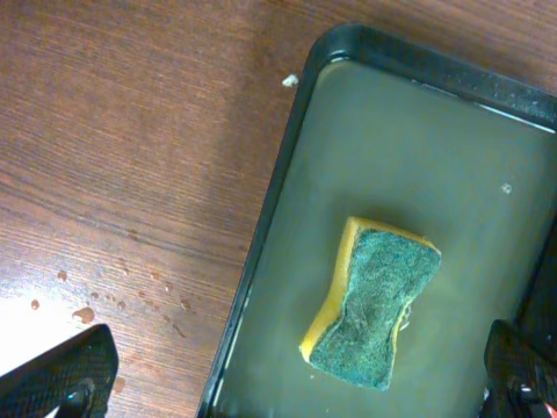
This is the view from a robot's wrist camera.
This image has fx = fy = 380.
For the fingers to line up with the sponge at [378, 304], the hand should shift 4cm right.
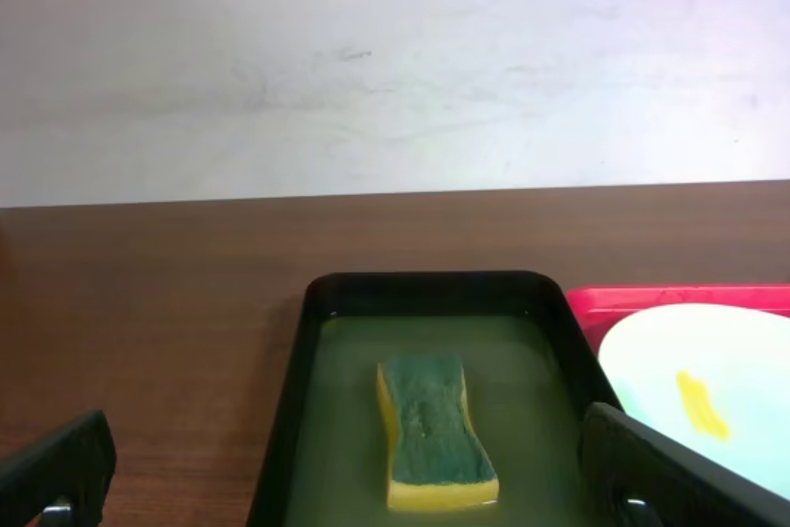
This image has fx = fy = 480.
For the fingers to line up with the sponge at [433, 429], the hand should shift 5cm right.
